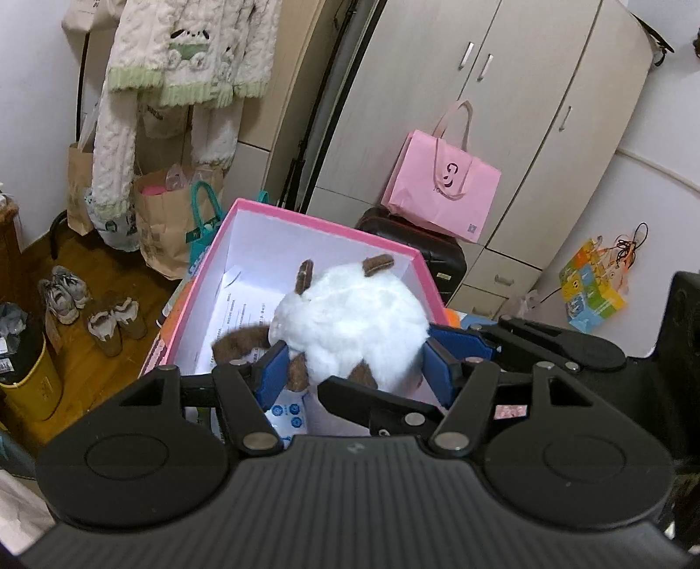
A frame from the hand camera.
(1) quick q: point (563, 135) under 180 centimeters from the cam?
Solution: yes
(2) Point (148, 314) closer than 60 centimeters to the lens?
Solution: no
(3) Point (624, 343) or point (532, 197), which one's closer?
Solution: point (624, 343)
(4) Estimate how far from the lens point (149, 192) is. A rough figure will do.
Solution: 86 centimeters
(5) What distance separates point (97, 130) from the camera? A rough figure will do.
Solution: 52 centimeters
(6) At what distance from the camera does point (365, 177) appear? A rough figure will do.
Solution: 102 centimeters
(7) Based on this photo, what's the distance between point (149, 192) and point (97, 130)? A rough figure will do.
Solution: 35 centimeters
